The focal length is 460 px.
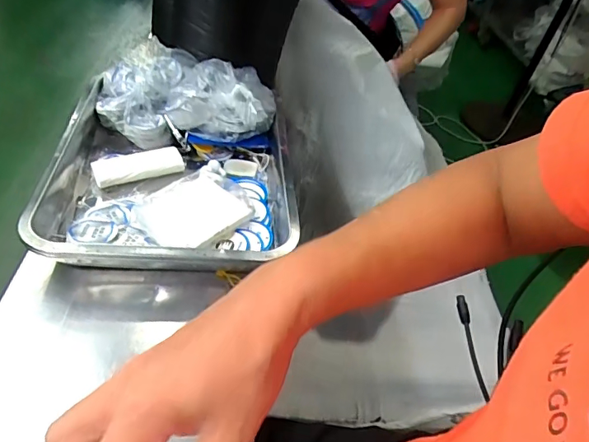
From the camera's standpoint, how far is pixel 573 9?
2157 mm

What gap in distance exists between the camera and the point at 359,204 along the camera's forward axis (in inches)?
39.67

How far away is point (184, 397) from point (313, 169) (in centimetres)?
84.1

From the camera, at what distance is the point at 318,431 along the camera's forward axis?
432mm

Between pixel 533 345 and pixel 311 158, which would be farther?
pixel 311 158

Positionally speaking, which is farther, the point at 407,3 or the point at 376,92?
the point at 407,3

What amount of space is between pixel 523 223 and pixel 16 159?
63.1cm

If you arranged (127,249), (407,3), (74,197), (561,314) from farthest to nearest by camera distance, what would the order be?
1. (407,3)
2. (74,197)
3. (127,249)
4. (561,314)

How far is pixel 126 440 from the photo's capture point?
0.634ft

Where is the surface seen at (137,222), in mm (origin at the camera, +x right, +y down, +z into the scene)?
(-172, 2, 510)

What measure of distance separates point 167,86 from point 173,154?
10.8cm

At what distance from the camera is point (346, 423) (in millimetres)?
982

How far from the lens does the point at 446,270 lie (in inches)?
11.70

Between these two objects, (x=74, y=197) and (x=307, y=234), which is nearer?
(x=74, y=197)

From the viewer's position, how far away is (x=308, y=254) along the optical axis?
24.8 cm

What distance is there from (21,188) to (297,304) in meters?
0.496

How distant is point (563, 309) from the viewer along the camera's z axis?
8.17 inches

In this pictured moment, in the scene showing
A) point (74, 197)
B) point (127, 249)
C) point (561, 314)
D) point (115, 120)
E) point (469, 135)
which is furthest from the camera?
point (469, 135)

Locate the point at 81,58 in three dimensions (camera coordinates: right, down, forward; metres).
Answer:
(-0.401, -0.306, 0.873)

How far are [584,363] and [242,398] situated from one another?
5.37 inches

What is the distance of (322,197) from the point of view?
1.020 meters

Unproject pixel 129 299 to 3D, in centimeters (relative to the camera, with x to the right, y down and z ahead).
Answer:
(-17.0, 8.1, 48.0)

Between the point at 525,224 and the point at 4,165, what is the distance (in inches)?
24.68
